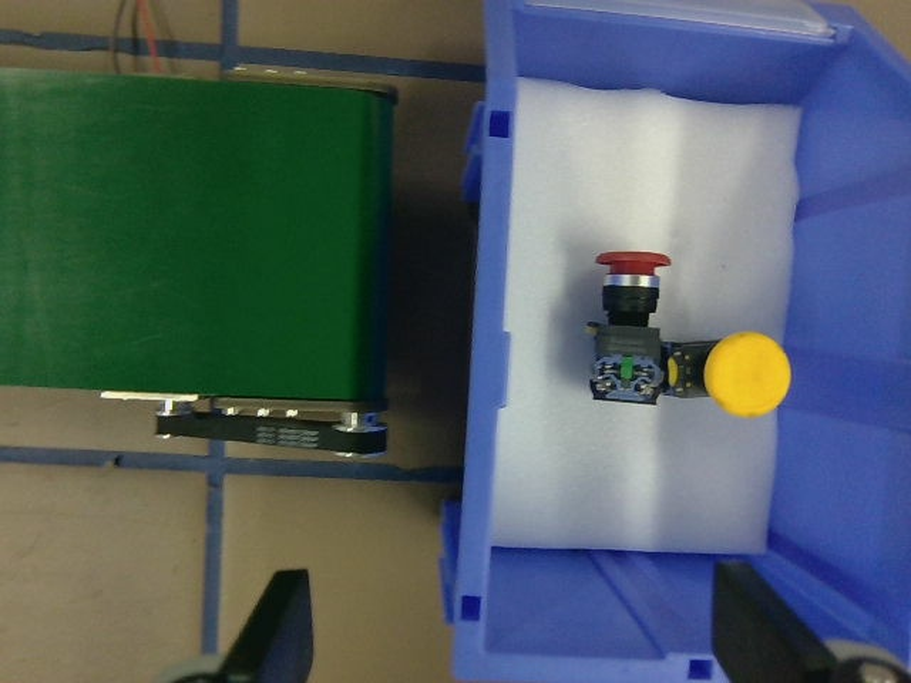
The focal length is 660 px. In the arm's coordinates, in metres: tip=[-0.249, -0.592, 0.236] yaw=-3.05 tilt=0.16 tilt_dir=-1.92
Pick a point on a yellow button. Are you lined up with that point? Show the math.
Yellow button: pixel (748, 369)
Going straight down, the gripper lands at: (473, 497)
Gap right in the picture ≈ 0.125 m
Gap up in the picture ≈ 0.047 m
Picture right, in the arm's axes = (cos(yaw), sin(yaw)) = (cos(-3.05), sin(-3.05)) = (-0.996, -0.091)
Picture up, in the arm's axes = (-sin(yaw), cos(yaw)) = (0.091, -0.996)
Move = gap right × picture right + gap up × picture up = 0.125 × (-0.996, -0.091) + 0.047 × (0.091, -0.996) = (-0.120, -0.058) m
Target = tip + move = (-0.249, -0.592) + (-0.120, -0.058) = (-0.369, -0.650) m
Distance to move = √((-0.120)² + (-0.058)²) = 0.133 m
Lined up (within 0.02 m)? 0.133 ≥ 0.02, so no
